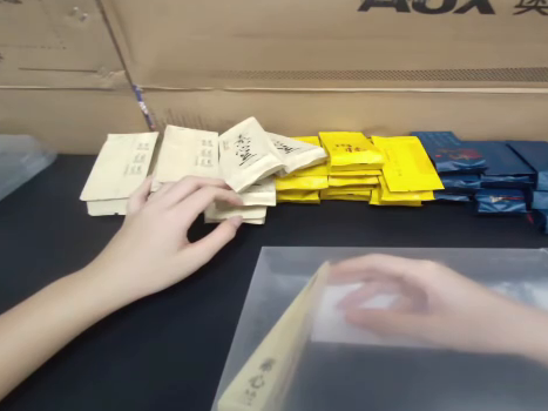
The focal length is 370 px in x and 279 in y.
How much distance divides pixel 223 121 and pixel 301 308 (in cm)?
30.6

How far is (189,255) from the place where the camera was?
1.001 ft

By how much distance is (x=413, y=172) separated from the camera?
0.36 metres

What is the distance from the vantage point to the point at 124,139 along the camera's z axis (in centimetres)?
45.4

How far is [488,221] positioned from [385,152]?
0.15 meters

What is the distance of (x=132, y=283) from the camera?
0.29 metres

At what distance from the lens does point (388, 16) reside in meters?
0.30

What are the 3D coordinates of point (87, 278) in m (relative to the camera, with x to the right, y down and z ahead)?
(-0.121, 0.063, 0.292)

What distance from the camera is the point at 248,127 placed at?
40.7cm

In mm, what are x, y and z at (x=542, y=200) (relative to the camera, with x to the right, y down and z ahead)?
(286, -5, 350)

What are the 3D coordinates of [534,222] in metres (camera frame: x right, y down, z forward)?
(0.284, 0.027, 0.364)

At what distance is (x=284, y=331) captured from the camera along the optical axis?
0.25m

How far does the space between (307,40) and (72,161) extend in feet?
1.10

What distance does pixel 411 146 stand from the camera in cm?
38.3

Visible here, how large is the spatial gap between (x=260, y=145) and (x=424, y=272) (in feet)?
0.70

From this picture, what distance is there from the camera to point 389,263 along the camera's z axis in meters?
0.27
